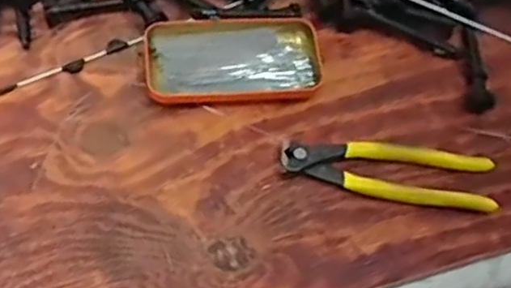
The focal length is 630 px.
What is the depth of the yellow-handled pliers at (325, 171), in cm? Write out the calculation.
Edge pixels: (282, 144), (493, 168)
Real span parallel to the image plane ≈ 16.4 cm
Span in pixels = √((493 − 282)² + (168 − 144)²) = 212 px
Distance = focal length × real span ÷ span in pixels = 630 × 16.4 ÷ 212 = 48.7 cm
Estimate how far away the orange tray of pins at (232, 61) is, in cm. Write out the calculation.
Edge pixels: (144, 63), (320, 55)
Real span parallel to the image plane ≈ 14.5 cm
Span in pixels = √((320 − 144)² + (63 − 55)²) = 176 px
Distance = focal length × real span ÷ span in pixels = 630 × 14.5 ÷ 176 = 51.9 cm
